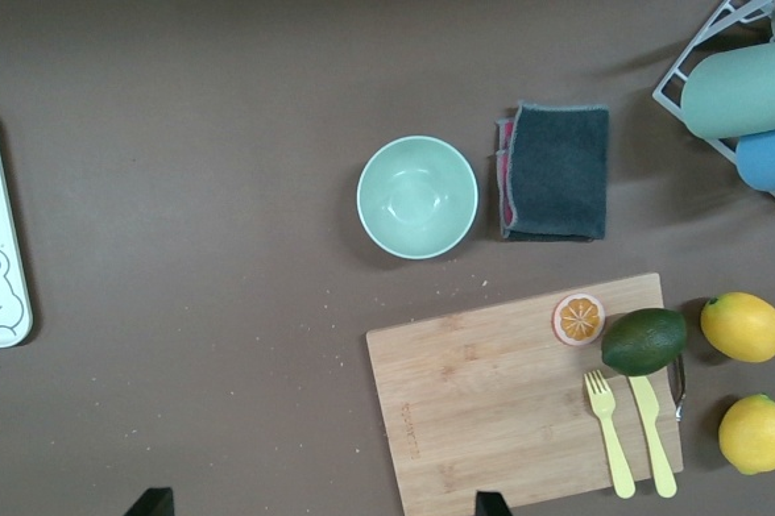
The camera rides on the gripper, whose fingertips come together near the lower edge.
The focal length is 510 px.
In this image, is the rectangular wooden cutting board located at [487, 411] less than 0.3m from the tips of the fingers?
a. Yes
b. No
b

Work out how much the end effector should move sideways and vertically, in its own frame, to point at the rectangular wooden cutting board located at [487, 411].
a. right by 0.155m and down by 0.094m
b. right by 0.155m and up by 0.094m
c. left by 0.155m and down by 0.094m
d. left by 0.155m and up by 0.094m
a

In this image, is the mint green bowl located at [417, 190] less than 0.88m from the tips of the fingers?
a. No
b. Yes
b

